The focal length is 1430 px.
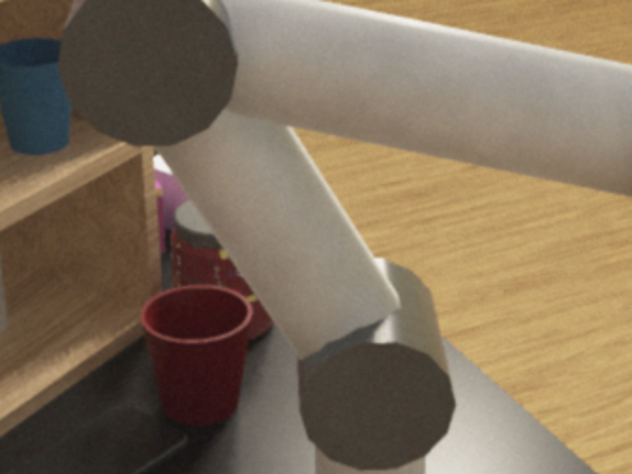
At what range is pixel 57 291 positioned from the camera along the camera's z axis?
1.27 meters

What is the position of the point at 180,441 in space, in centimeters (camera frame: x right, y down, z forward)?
(-10.2, 15.4, 108.5)

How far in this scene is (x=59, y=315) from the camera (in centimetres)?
123.6

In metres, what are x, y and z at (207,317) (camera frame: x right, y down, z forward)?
(-0.087, 0.064, 1.147)

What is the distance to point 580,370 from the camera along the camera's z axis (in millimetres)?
2417

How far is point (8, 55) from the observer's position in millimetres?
1134

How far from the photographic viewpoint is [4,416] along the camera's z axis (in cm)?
110.5

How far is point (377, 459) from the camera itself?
0.81 m

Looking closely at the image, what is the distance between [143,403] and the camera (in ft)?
3.75

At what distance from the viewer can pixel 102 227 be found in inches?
48.43

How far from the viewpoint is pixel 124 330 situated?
121.3 centimetres

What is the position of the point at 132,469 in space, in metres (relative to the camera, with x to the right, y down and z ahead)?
(-0.134, 0.170, 1.055)
